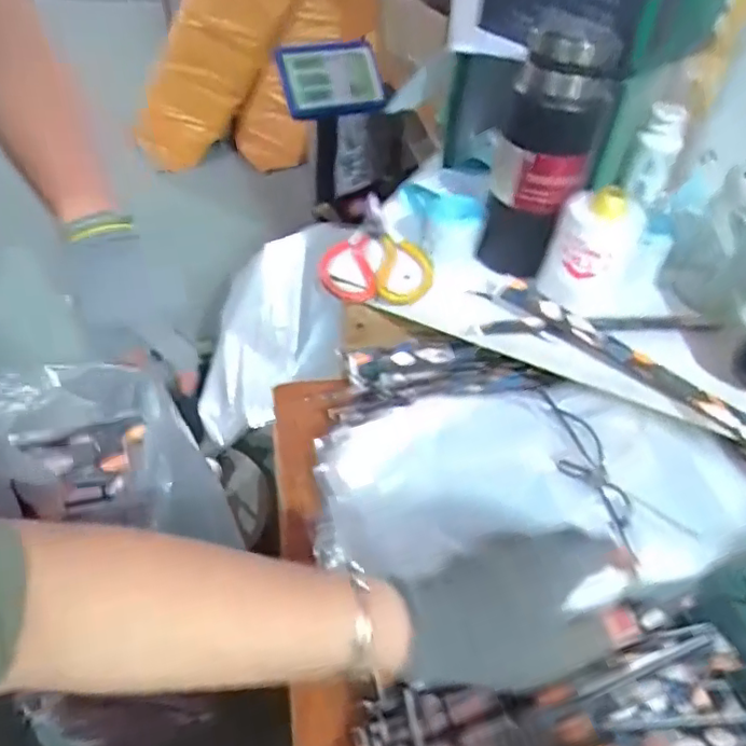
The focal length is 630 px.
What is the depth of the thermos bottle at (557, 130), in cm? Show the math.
Edge pixels: (586, 20), (503, 275)
True span ≈ 23.7 cm
Apparent span = √((586 - 503)² + (275 - 20)²) = 268 px
Distance = focal length × true span / apparent span = 630 × 23.7 / 268 = 55.7 cm
